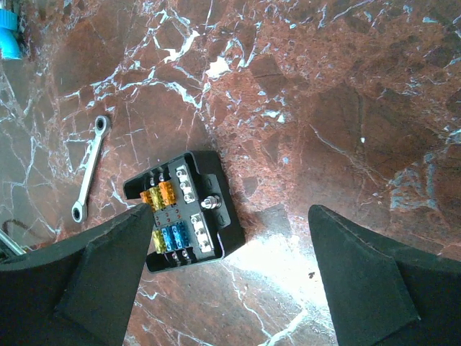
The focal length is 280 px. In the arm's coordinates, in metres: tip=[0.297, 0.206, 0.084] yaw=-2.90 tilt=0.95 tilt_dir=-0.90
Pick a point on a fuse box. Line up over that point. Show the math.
Fuse box: at (197, 228)
Where the gripper would land: (275, 195)
Offset right in the image ≈ -0.055 m
Offset up in the image ≈ -0.028 m
Image right, in the arm's axes = (cos(yaw), sin(yaw)) = (cos(-2.90), sin(-2.90)) = (-0.971, -0.239)
Image up, in the arm's axes = (-sin(yaw), cos(yaw)) = (0.239, -0.971)
Move = offset right × image right + offset up × image up = -0.055 × (-0.971, -0.239) + (-0.028) × (0.239, -0.971) = (0.047, 0.040) m
Target = tip + move = (0.297, 0.206) + (0.047, 0.040) = (0.344, 0.246) m
Distance to move = √(0.047² + 0.040²) = 0.062 m
Lined up to begin with (within 0.02 m)? 0.062 ≥ 0.02, so no
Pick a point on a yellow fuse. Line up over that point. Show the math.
Yellow fuse: at (166, 187)
Where the gripper would land: (275, 195)
Offset right in the image ≈ -0.080 m
Offset up in the image ≈ 0.005 m
Image right, in the arm's axes = (cos(yaw), sin(yaw)) = (cos(-2.90), sin(-2.90)) = (-0.971, -0.239)
Image up, in the arm's axes = (-sin(yaw), cos(yaw)) = (0.239, -0.971)
Move = offset right × image right + offset up × image up = -0.080 × (-0.971, -0.239) + 0.005 × (0.239, -0.971) = (0.079, 0.014) m
Target = tip + move = (0.297, 0.206) + (0.079, 0.014) = (0.376, 0.220) m
Distance to move = √(0.079² + 0.014²) = 0.080 m
Lined up to begin with (within 0.02 m)? 0.080 ≥ 0.02, so no
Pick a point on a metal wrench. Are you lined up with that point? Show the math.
Metal wrench: at (103, 122)
Where the gripper would land: (275, 195)
Offset right in the image ≈ -0.195 m
Offset up in the image ≈ 0.069 m
Image right, in the arm's axes = (cos(yaw), sin(yaw)) = (cos(-2.90), sin(-2.90)) = (-0.971, -0.239)
Image up, in the arm's axes = (-sin(yaw), cos(yaw)) = (0.239, -0.971)
Move = offset right × image right + offset up × image up = -0.195 × (-0.971, -0.239) + 0.069 × (0.239, -0.971) = (0.206, -0.020) m
Target = tip + move = (0.297, 0.206) + (0.206, -0.020) = (0.503, 0.186) m
Distance to move = √(0.206² + (-0.020)²) = 0.207 m
Lined up (within 0.02 m)? 0.207 ≥ 0.02, so no
